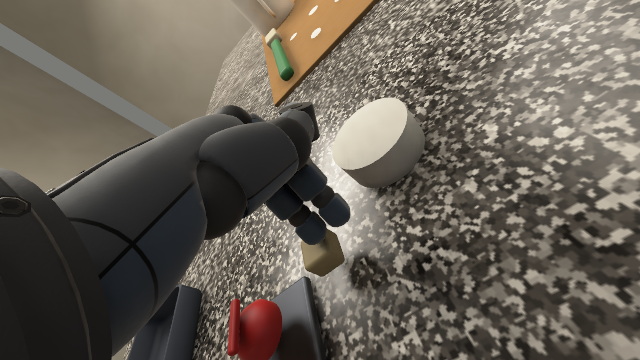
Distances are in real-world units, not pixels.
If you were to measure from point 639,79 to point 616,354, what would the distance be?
0.121 metres

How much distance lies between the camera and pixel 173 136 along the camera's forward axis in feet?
0.241

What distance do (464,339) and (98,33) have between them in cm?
296.2

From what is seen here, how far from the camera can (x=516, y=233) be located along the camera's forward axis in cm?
12.1

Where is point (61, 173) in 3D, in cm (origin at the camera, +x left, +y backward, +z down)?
(186.2, -182.9, -4.7)

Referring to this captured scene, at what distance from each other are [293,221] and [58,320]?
0.117 m

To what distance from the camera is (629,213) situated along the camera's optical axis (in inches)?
3.91

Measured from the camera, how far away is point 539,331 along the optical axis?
0.099 m

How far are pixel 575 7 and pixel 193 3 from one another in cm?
260.5

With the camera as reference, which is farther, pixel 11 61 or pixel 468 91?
pixel 11 61

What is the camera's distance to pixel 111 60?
217.8 centimetres

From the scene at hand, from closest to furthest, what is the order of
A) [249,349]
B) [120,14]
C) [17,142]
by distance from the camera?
[249,349] < [17,142] < [120,14]

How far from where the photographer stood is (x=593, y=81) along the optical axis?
0.430 ft

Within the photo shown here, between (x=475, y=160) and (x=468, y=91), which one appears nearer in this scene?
(x=475, y=160)

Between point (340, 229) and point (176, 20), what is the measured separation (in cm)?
263.5

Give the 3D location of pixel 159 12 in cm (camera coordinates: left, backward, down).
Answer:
(129.7, -205.2, -135.3)

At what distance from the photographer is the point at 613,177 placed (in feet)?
0.353

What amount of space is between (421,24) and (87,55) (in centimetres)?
290.0

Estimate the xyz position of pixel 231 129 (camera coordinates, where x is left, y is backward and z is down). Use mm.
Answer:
(29, -83, -16)

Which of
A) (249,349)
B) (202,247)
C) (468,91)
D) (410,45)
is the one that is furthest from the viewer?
(202,247)

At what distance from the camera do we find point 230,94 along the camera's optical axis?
0.840 m

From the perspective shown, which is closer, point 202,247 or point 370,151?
point 370,151

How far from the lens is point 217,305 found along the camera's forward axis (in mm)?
261
